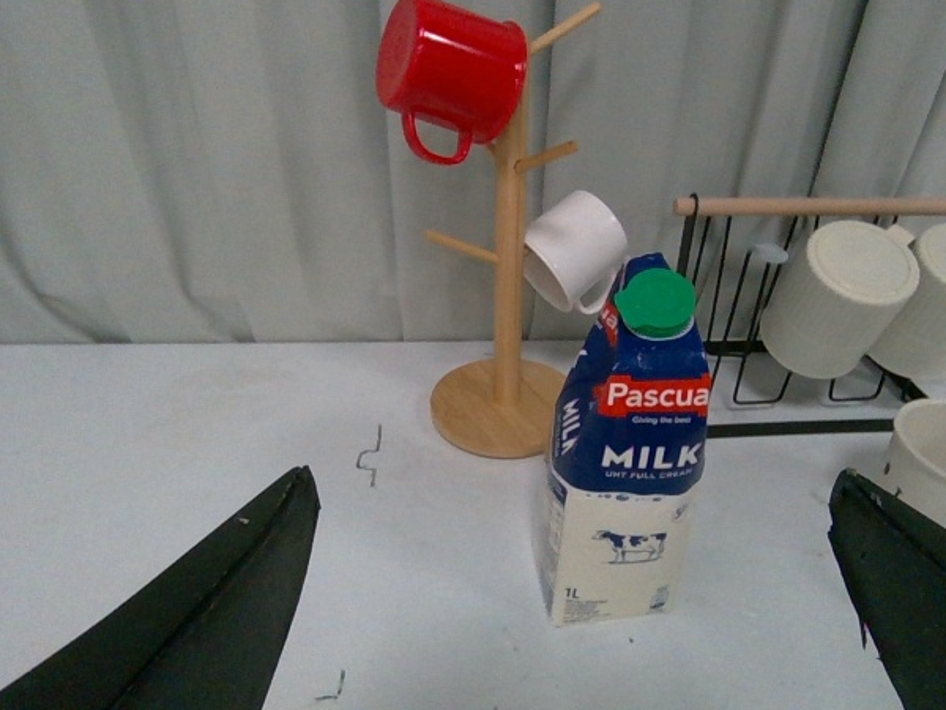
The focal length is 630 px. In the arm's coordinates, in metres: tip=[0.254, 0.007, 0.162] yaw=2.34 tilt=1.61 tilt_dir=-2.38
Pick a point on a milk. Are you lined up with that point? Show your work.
Milk: pixel (628, 456)
Spot straight below the gripper: below the image
Error right in the image ≈ 0.053 m
Error up in the image ≈ 0.149 m
Image right, in the arm's axes = (cos(yaw), sin(yaw)) = (cos(2.34), sin(2.34)) = (-0.696, 0.718)
Image up, in the arm's axes = (-sin(yaw), cos(yaw)) = (-0.718, -0.696)
Move = error right × image right + error up × image up = 0.053 × (-0.696, 0.718) + 0.149 × (-0.718, -0.696) = (-0.144, -0.066) m
New position = tip + move = (0.254, 0.007) + (-0.144, -0.066) = (0.110, -0.059) m
Length of the move = √((-0.144)² + (-0.066)²) = 0.158 m
Lined up (within 0.02 m)? 0.158 ≥ 0.02, so no
